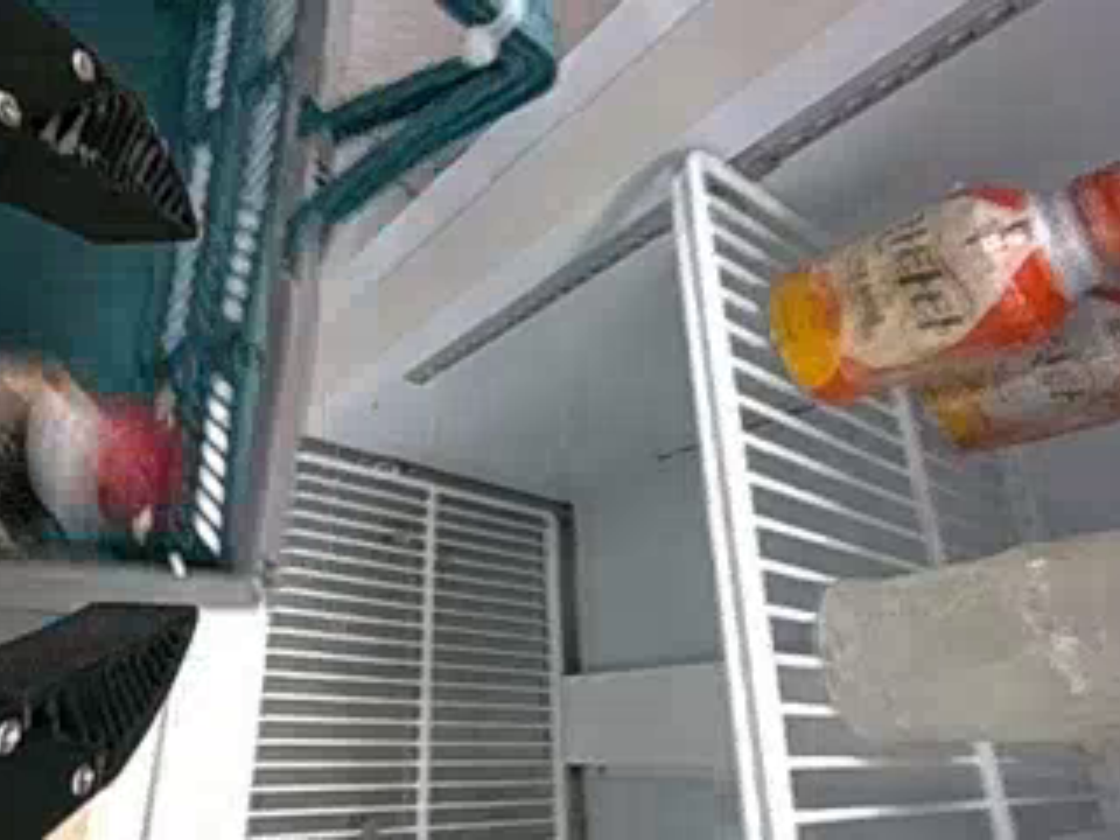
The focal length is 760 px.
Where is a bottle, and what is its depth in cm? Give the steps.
Pixel: (957, 288)
Edges: (945, 200), (996, 353)
Span in the image = sqrt((996 - 945)^2 + (353 - 200)^2) = 161 px
True span: about 6.0 cm
Distance = focal length * true span / span in the image = 760 * 6.0 / 161 = 28.3 cm
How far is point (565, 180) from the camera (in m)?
0.386
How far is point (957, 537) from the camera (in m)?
0.435
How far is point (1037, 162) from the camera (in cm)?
36.7
